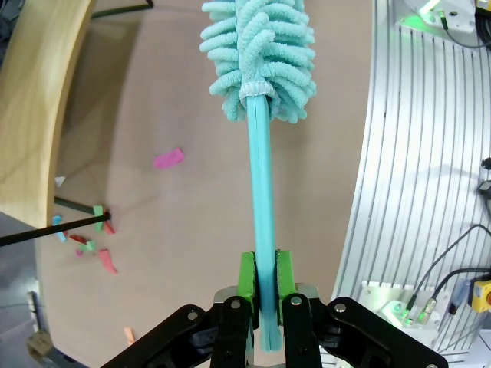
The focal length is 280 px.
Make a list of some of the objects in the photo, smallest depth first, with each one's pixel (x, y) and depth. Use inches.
- green paper piece: [286, 287], 4.5 in
- light wooden board: [36, 73], 11.4 in
- pink paper piece: [175, 157], 17.0 in
- green paper piece: [98, 210], 17.7 in
- red paper piece: [107, 226], 17.9 in
- pink paper piece: [104, 255], 18.0 in
- green paper piece: [90, 246], 18.2 in
- orange paper piece: [129, 333], 18.3 in
- red paper piece: [79, 238], 18.3 in
- white paper piece: [59, 180], 18.5 in
- blue paper piece: [57, 219], 18.5 in

